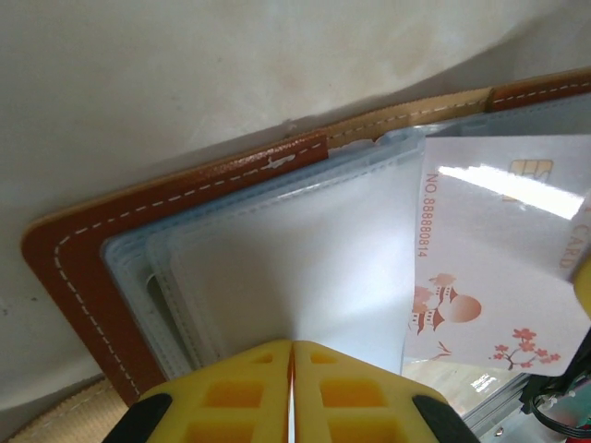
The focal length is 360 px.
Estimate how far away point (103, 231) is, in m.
0.062
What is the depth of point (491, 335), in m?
0.115
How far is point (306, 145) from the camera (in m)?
0.073
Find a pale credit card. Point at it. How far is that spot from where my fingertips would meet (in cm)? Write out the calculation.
Where the fingertips would meet: at (292, 357), depth ≈ 9.4 cm
Pale credit card: at (503, 228), depth ≈ 9.3 cm
Ahead = object depth - fingertip depth = 9.3 - 9.4 = -0.1 cm
Right of the fingertips ≈ 5.5 cm
Down from the fingertips ≈ -3.3 cm
Distance = sqrt(ahead^2 + right^2 + down^2) = sqrt((-0.1)^2 + 5.5^2 + (-3.3)^2) = 6.4 cm
